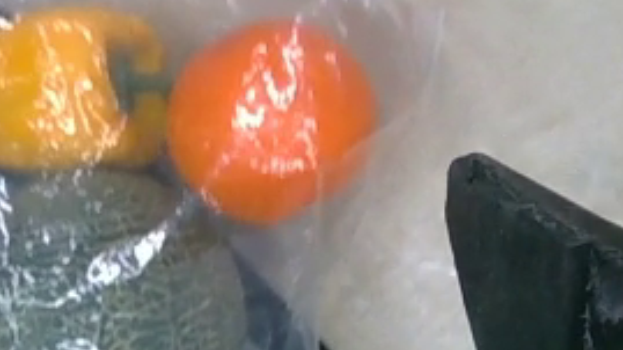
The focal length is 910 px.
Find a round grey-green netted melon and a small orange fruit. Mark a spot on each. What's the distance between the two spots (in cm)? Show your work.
Round grey-green netted melon: pixel (91, 311), depth ≈ 31.4 cm
Small orange fruit: pixel (272, 114), depth ≈ 31.2 cm
Offset in the image plane ≈ 9.2 cm
Depth offset = 31.4 - 31.2 = 0.2 cm
Distance = √(offset in the image plane² + depth offset²) = √(9.2² + 0.2²) = 9.2 cm
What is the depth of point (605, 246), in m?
0.10
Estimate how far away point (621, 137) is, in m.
0.34
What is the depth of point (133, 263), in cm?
32.3
